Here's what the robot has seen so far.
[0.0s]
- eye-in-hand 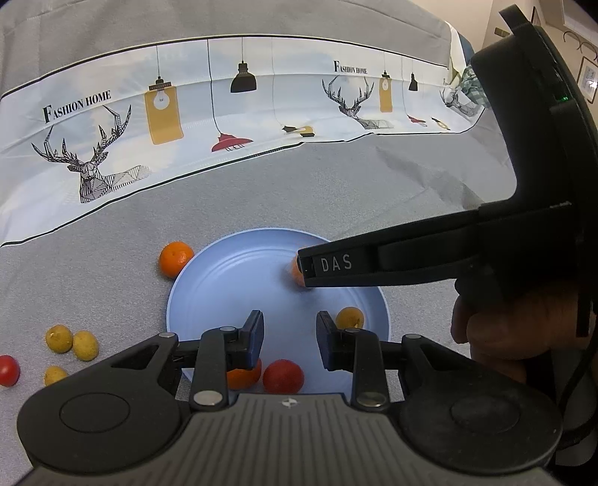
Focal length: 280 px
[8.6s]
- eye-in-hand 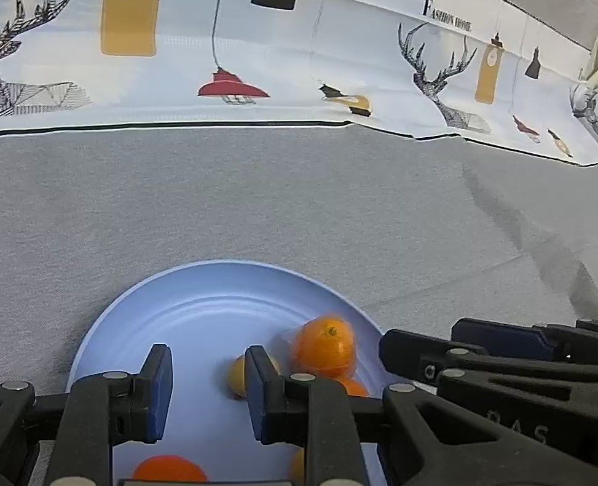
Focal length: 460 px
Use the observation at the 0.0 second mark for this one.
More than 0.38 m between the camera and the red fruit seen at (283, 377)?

no

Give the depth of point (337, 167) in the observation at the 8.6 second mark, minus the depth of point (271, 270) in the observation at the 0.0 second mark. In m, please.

0.147 m

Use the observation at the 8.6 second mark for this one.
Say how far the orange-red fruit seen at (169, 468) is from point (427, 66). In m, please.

about 0.666 m

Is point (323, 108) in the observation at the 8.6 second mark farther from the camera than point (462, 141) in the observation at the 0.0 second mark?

no

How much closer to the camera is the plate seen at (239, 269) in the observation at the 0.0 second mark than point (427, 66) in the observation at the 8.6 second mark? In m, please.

0.383 m

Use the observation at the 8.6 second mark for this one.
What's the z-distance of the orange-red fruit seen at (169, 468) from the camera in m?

about 0.178 m

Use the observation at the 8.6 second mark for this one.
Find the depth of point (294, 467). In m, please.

about 0.223 m

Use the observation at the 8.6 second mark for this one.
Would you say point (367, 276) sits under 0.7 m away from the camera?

yes

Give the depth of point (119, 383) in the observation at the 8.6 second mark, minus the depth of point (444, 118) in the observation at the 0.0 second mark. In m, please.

-0.744 m

